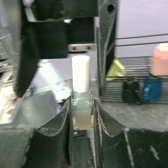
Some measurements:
Of the surface at (121,58) and the surface at (134,149), the one farther from the camera is the surface at (121,58).
By my estimate, the surface at (128,31) is 0.740 m from the camera.
Relative to the camera, the surface at (133,54) sits at a depth of 0.832 m.
distance from the surface at (25,38) to the surface at (134,149) is roughly 0.145 m
